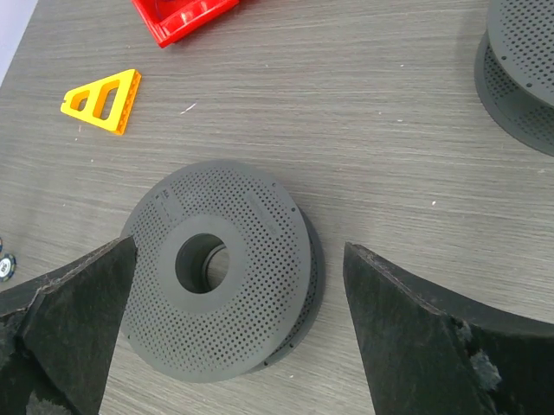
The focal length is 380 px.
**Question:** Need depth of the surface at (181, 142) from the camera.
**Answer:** 46.4 centimeters

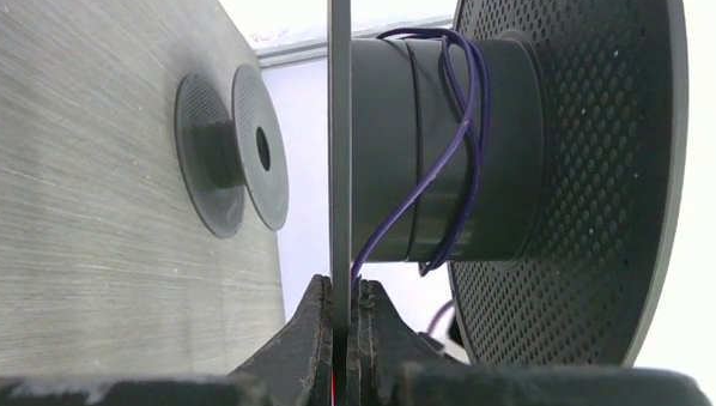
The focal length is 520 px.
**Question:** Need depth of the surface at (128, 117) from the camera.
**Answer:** 45.0 centimeters

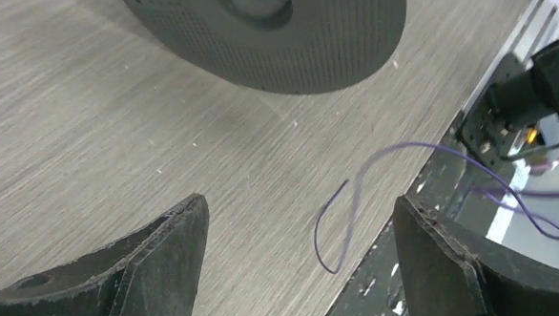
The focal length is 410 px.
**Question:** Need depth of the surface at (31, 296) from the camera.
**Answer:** 6.5 centimeters

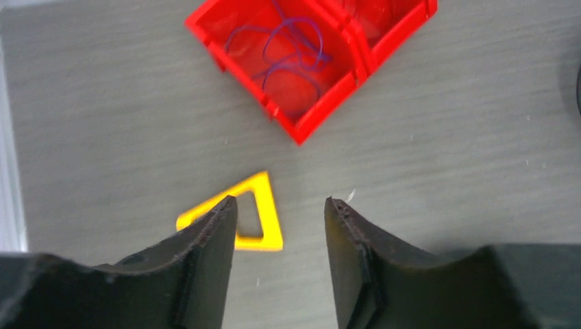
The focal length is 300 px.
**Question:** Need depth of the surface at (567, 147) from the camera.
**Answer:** 38.0 centimeters

